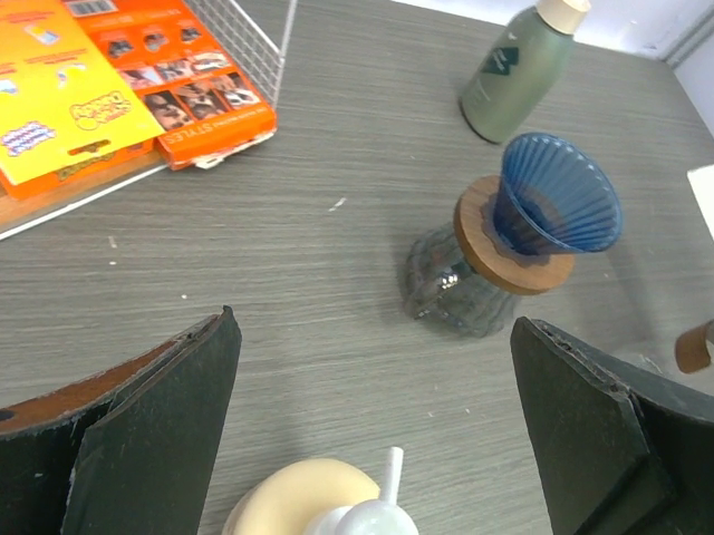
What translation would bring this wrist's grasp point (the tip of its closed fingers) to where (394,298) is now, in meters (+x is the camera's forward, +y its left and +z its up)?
(0.272, -0.027, -0.008)

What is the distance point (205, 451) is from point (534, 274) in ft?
0.905

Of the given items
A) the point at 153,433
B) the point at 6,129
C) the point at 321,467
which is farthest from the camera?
the point at 6,129

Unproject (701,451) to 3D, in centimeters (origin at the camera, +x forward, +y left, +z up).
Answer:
(6.0, -4.5, -2.4)

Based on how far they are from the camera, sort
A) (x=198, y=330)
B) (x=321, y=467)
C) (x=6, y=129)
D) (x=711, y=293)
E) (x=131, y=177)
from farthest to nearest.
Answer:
(x=711, y=293) → (x=131, y=177) → (x=6, y=129) → (x=321, y=467) → (x=198, y=330)

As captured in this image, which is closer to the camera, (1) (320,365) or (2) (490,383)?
(1) (320,365)

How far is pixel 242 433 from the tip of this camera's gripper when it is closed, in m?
0.225

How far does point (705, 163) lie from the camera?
70.3 cm

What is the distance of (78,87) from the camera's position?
0.357m

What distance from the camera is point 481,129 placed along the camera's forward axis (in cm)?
54.9

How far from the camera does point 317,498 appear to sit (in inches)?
8.39

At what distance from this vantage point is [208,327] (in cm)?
13.2

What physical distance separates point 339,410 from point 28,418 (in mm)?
301

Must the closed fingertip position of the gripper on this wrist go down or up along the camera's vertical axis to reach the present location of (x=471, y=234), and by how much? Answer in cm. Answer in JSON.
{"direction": "up", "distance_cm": 4.2}

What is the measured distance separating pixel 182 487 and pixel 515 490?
1.105ft

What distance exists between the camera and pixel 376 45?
58.0cm

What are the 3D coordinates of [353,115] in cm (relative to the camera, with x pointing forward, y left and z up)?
(51.0, 0.3, 16.1)

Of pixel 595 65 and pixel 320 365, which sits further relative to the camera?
pixel 595 65

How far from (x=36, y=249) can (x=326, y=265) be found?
21.0cm

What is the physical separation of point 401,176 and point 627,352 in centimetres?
29.5

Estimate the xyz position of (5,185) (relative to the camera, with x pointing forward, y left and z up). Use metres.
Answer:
(0.332, 0.232, 0.054)

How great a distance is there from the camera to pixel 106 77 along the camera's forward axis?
1.211ft

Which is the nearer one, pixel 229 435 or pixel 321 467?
pixel 321 467

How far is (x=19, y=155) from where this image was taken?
1.054 feet

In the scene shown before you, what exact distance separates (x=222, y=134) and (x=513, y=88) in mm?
301

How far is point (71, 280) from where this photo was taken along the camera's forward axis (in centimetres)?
34.9

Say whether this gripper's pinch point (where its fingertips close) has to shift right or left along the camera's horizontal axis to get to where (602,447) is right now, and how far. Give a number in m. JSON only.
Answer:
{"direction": "right", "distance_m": 0.040}
